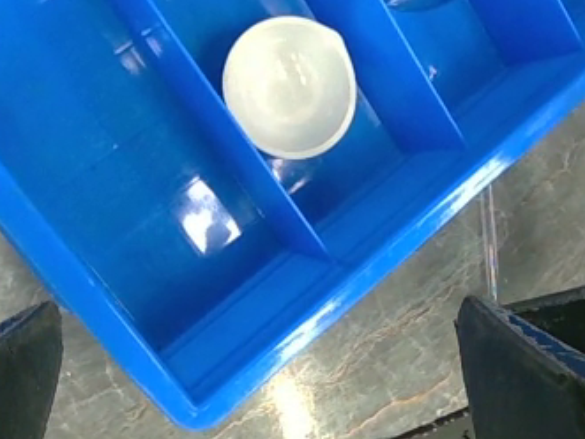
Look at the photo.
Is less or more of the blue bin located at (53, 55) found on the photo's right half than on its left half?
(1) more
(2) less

2

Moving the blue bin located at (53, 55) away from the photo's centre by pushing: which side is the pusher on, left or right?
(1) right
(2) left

1

